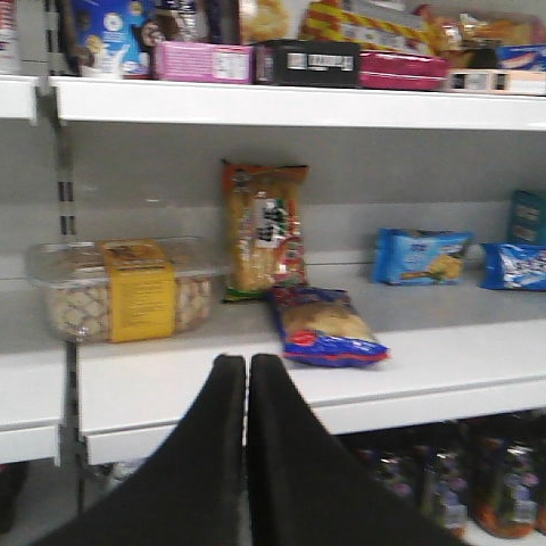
Would you mind estimating how wide the yellow label at pixel column 141, row 275 is? Measure in inches. Answer: 2.9 in
distance camera the yellow label at pixel column 141, row 275
Measure in inches. Answer: 24.8 in
